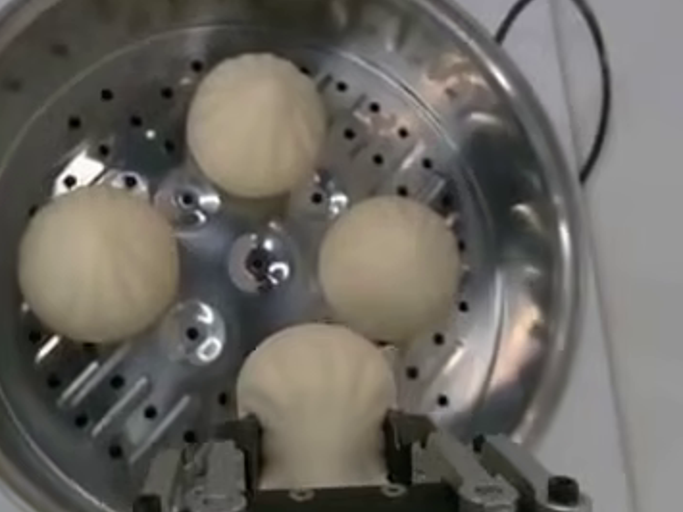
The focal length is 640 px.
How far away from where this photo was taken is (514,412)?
0.981 ft

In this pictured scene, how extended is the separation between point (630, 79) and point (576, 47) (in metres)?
0.06

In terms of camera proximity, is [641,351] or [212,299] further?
[641,351]

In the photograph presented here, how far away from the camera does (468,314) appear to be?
1.152 ft

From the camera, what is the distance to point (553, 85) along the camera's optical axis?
1.873ft

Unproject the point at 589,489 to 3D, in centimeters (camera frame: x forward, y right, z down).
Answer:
(50.0, 19.1, 18.1)

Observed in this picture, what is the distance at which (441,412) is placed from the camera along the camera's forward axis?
13.30 inches

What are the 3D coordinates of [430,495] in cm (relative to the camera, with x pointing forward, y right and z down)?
(15.9, 2.2, 6.0)

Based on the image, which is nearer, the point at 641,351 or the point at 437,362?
the point at 437,362

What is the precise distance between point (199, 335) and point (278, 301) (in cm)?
4.5

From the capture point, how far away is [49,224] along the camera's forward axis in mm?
279

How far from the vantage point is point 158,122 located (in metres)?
0.35

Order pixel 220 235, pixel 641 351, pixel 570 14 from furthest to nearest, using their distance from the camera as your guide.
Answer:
1. pixel 570 14
2. pixel 641 351
3. pixel 220 235

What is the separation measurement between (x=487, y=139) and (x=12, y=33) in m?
0.23

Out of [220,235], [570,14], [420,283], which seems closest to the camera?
[420,283]

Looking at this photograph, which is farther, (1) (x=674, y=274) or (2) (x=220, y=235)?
(1) (x=674, y=274)

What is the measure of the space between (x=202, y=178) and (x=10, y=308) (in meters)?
0.12

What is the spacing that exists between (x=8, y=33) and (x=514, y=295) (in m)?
0.27

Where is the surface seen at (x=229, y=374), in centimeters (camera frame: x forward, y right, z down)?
(32.2, -5.7, 6.1)

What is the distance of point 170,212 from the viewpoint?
1.098ft

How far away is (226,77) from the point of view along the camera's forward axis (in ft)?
1.04

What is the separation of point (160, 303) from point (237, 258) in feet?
0.17

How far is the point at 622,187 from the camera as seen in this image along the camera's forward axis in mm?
552
